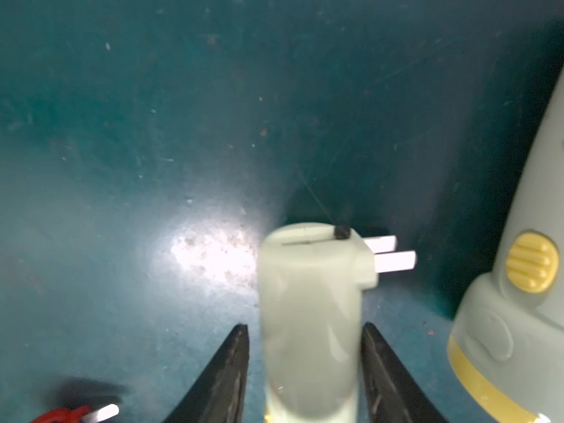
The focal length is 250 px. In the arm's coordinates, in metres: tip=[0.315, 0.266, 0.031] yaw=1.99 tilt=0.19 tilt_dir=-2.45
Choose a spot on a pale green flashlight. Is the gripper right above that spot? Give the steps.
Pale green flashlight: pixel (305, 307)
Going straight down, the gripper lands at: (298, 340)
Error right in the image ≈ 0.003 m
Error up in the image ≈ 0.022 m
Image right, in the arm's axes = (cos(yaw), sin(yaw)) = (cos(1.99), sin(1.99)) = (-0.407, 0.913)
Image up, in the arm's axes = (-sin(yaw), cos(yaw)) = (-0.913, -0.407)
Move = error right × image right + error up × image up = 0.003 × (-0.407, 0.913) + 0.022 × (-0.913, -0.407) = (-0.021, -0.006) m
New position = tip + move = (0.315, 0.266) + (-0.021, -0.006) = (0.294, 0.260) m
Distance to move = √((-0.021)² + (-0.006)²) = 0.022 m
Lined up (within 0.02 m)? 0.022 ≥ 0.02, so no
